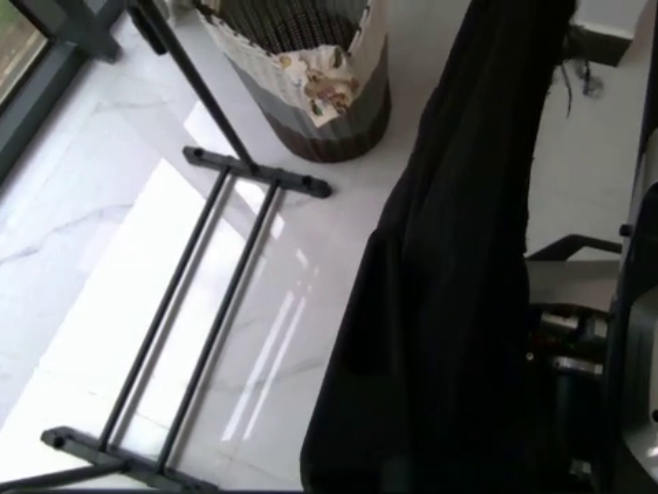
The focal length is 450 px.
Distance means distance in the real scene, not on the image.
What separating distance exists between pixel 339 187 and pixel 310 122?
0.777 ft

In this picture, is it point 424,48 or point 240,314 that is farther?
point 424,48

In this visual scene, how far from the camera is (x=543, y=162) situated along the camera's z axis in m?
1.04

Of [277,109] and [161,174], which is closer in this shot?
[277,109]

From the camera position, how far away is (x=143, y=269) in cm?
110.0

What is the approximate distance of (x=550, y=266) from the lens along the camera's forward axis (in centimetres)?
73.3

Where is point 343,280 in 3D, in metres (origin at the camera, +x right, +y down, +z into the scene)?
(0.035, 0.077, 1.018)

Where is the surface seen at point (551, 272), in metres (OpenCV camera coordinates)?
(0.381, 0.044, 0.729)

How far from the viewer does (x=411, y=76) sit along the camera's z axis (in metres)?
1.20

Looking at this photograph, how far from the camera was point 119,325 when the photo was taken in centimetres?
105.8

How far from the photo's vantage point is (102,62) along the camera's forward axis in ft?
4.46

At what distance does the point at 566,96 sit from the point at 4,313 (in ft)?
4.82

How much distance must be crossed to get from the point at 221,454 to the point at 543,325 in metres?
0.68

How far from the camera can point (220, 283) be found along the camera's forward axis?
1.06 m

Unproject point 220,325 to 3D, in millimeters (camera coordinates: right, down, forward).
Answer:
(-239, 175, 1008)

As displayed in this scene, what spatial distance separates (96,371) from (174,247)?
319 millimetres

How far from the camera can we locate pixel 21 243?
1.17 meters

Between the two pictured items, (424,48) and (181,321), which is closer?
(181,321)

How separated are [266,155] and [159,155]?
0.943ft

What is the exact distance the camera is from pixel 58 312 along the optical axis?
3.581ft

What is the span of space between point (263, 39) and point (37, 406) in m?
0.98
